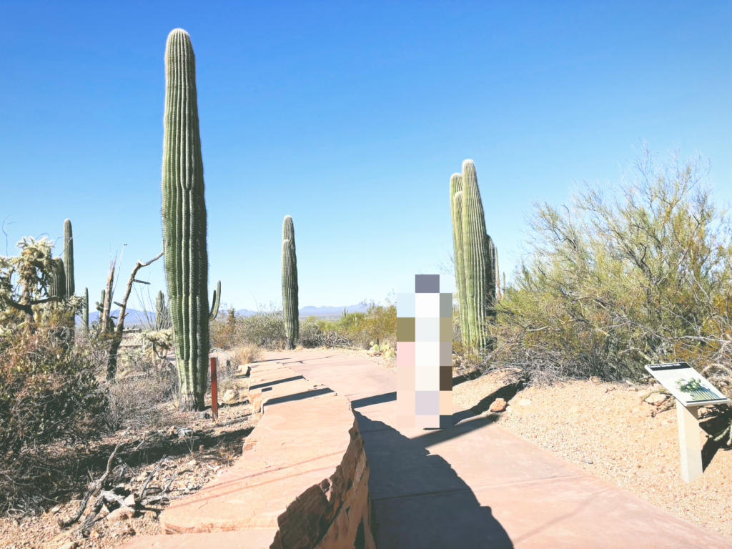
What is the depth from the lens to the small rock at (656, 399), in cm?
588.7
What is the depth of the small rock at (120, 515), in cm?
324.8
